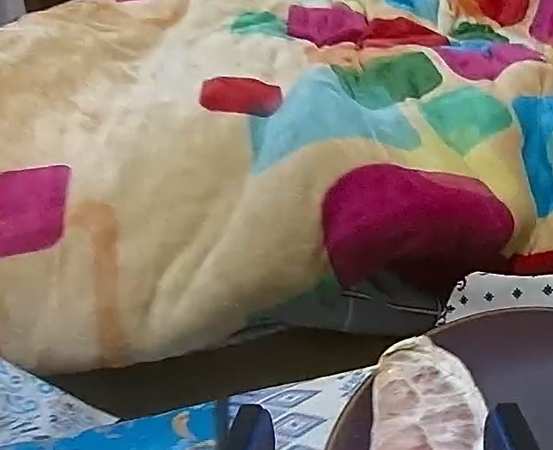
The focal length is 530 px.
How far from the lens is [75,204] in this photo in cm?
42.3

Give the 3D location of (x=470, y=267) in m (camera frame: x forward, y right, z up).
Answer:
(0.383, 0.148, -0.031)

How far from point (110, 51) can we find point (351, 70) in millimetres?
310

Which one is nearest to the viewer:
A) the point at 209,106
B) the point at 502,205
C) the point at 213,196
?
the point at 502,205

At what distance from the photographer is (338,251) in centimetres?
37.0

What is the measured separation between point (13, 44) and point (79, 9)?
0.658 ft

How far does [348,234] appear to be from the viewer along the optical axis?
364mm

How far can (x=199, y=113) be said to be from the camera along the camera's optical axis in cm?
47.7

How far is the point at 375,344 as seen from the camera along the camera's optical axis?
44.0 cm

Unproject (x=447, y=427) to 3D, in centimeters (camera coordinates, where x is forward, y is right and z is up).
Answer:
(17.9, 6.3, -7.6)

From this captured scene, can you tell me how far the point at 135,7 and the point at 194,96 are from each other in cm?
38.9

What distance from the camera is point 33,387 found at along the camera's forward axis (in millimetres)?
349

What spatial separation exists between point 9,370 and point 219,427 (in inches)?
8.36

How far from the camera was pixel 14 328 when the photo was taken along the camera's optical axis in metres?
0.406

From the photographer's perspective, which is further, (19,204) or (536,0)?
(536,0)

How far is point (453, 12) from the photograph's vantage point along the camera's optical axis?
2.769 feet

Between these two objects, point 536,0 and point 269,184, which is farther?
point 536,0

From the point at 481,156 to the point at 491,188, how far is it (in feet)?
0.129

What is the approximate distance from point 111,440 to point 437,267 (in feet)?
0.853

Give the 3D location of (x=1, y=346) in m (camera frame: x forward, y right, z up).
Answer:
(0.413, -0.250, -0.098)

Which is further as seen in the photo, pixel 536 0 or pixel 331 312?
pixel 536 0

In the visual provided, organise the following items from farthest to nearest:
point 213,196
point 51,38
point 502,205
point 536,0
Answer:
point 536,0
point 51,38
point 213,196
point 502,205

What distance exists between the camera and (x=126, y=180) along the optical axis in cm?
43.1
